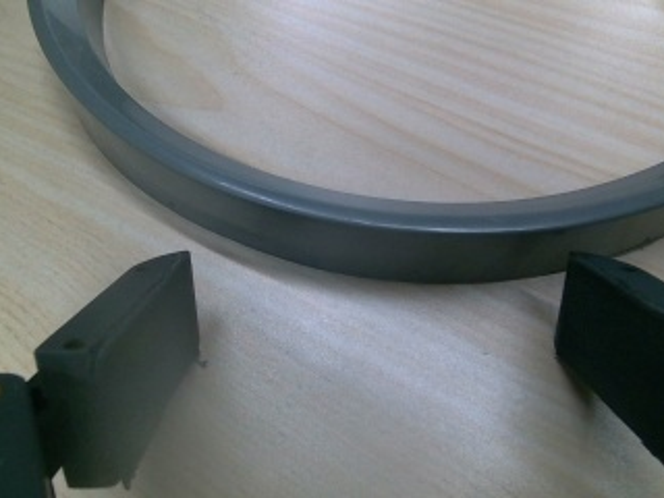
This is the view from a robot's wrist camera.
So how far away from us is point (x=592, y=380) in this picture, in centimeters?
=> 8.0 centimeters
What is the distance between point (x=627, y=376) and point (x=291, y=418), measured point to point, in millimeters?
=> 63 millimeters
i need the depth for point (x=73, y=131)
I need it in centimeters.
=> 13.4 centimeters
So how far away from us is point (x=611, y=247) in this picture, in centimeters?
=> 9.6 centimeters
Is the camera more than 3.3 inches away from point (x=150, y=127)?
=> Yes
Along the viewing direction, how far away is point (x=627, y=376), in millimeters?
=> 71 millimeters
